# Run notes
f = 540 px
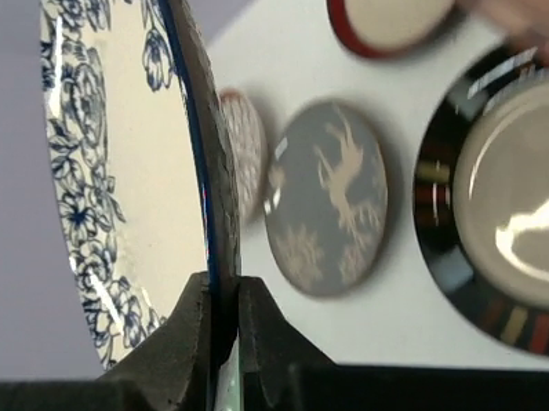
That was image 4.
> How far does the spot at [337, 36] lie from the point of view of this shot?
58 centimetres.
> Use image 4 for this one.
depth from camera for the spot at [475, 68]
43 centimetres.
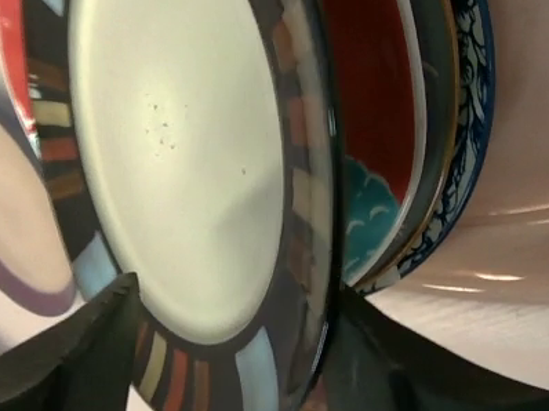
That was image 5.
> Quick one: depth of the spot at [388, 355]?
9 centimetres.
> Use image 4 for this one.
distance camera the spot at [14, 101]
84 centimetres.
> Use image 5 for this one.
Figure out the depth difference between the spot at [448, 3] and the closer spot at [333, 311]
5 centimetres.
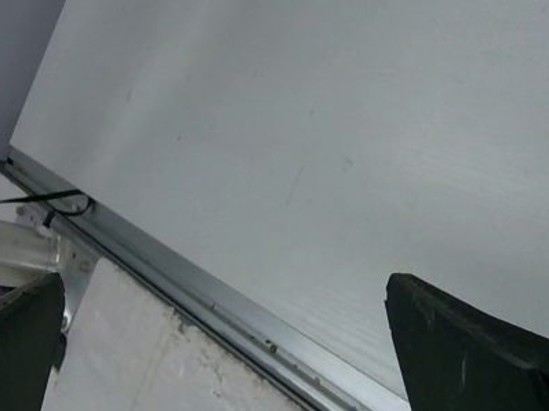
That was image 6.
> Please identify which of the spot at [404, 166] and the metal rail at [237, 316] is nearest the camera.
The spot at [404, 166].
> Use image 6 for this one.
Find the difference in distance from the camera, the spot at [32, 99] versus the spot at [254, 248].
32 centimetres.
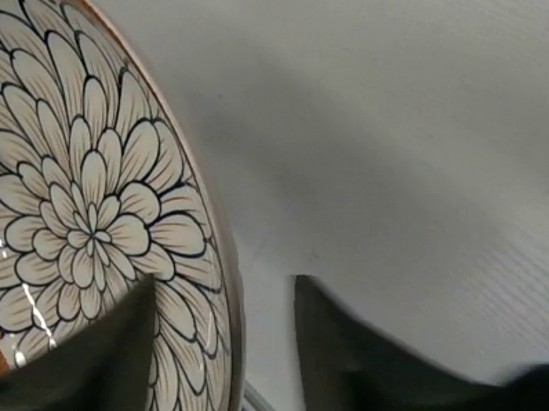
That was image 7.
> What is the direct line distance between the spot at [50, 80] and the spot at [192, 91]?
21 centimetres.
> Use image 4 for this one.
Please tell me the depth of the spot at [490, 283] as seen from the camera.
42 centimetres.
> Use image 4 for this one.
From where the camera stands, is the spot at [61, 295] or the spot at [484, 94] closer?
The spot at [484, 94].
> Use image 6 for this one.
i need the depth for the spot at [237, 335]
39 centimetres.
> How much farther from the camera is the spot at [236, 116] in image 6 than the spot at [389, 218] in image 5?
27 centimetres.
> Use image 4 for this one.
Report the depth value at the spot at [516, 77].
41 centimetres.
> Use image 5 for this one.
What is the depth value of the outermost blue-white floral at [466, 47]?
17 centimetres.
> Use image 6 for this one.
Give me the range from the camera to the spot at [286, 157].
40 centimetres.
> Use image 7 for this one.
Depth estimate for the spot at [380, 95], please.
32 centimetres.
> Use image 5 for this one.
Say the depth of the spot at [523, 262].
22 centimetres.
